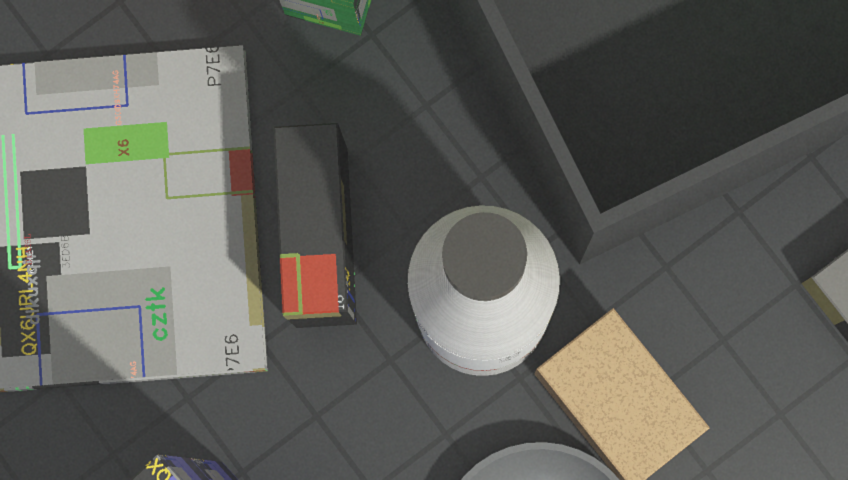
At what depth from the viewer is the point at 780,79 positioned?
977mm

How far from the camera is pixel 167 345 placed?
37.80 inches

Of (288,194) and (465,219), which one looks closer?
(465,219)

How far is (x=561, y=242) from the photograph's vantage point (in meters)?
0.973

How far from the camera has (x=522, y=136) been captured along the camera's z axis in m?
0.949

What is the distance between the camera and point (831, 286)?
0.938 m

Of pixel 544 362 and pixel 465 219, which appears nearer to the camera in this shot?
pixel 465 219

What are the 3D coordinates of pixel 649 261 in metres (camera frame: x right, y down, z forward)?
(0.104, 0.010, 0.971)

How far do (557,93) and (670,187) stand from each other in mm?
138

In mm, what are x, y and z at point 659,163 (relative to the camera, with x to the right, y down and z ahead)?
(109, -35, 974)

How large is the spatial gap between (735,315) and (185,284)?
0.252 meters

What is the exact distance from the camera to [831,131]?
3.017 feet

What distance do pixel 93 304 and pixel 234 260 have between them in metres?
0.067

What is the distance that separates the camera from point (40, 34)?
99.1 cm

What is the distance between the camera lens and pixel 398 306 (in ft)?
3.188

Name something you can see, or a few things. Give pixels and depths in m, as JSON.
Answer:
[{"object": "box", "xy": [315, 225], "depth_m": 0.905}]

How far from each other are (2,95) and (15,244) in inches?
2.75
